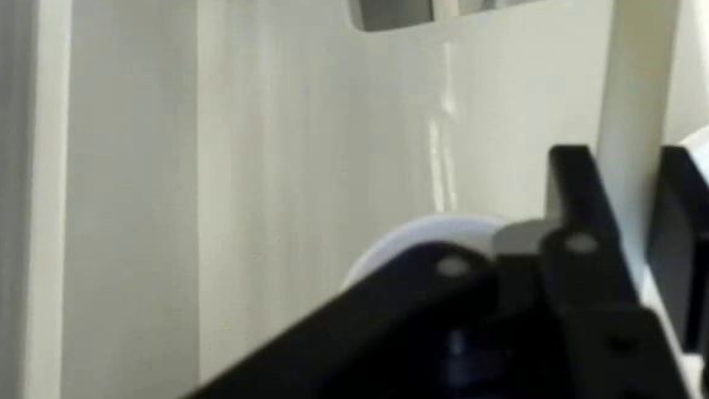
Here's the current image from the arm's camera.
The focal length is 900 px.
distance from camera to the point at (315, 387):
10cm
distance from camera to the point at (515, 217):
43cm
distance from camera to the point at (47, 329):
40cm
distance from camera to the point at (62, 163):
41cm
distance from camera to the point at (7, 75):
41cm
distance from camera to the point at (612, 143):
16cm
